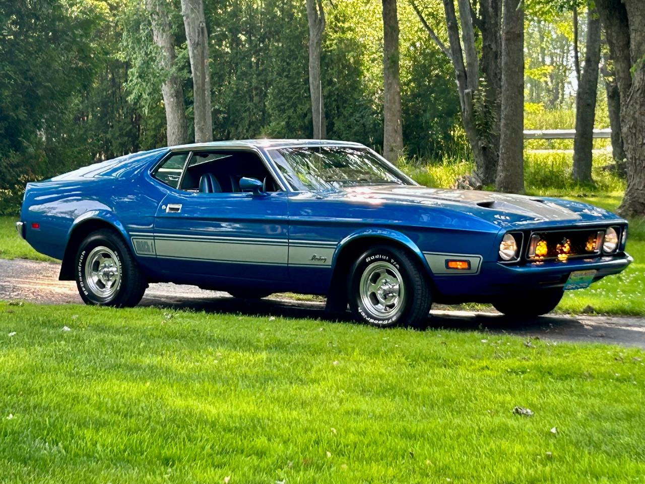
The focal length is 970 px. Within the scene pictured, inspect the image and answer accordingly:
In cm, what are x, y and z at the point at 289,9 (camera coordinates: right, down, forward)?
(-136, -974, 4081)

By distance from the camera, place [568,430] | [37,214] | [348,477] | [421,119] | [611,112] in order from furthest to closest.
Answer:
1. [421,119]
2. [611,112]
3. [37,214]
4. [568,430]
5. [348,477]

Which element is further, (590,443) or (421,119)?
(421,119)

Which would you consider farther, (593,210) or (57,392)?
(593,210)

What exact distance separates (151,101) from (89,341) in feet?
87.9

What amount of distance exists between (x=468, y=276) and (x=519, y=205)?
833mm

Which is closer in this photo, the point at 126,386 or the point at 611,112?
the point at 126,386

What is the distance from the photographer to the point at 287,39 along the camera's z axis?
40.1 meters

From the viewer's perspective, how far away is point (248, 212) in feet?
28.9

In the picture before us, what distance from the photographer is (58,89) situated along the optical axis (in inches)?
1038

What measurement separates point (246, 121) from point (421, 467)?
3724 cm

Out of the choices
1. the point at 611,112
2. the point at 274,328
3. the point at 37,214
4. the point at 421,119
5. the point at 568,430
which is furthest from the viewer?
the point at 421,119

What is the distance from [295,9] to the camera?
40.8 metres

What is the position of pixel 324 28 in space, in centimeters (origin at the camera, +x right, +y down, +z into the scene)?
(9, -839, 3825)

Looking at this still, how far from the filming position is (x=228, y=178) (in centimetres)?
962

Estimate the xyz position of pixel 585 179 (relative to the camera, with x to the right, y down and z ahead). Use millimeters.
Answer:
(6696, -1583, 24734)

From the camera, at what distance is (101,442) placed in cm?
436

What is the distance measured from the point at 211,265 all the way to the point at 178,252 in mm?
411

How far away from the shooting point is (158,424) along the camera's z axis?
4695 millimetres

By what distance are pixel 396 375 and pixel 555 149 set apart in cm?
3141

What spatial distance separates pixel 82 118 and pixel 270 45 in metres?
8.71

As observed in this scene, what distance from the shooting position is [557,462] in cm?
423

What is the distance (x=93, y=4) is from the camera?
122ft
